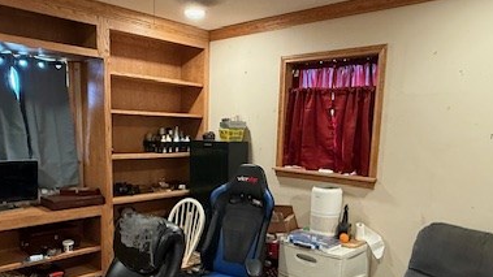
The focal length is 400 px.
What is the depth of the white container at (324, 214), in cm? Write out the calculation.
Endpoints: (326, 187), (326, 235)
True size ≈ 37.6 cm
Apparent size = 235 - 187 = 48 px
Depth = focal length * true size / apparent size = 400 * 37.6 / 48 = 313.3 cm
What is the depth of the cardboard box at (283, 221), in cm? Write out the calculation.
Endpoints: (269, 226), (298, 226)
True size ≈ 24.7 cm
Apparent size = 298 - 269 = 29 px
Depth = focal length * true size / apparent size = 400 * 24.7 / 29 = 340.7 cm
